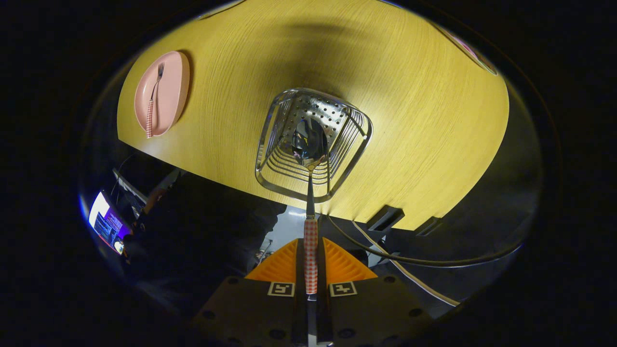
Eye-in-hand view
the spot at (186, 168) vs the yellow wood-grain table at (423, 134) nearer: The yellow wood-grain table at (423, 134)
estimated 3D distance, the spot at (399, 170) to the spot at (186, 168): 43.4 cm
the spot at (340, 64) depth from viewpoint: 13.9 cm
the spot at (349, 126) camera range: 20.0 cm
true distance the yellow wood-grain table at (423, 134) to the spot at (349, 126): 11.9 cm
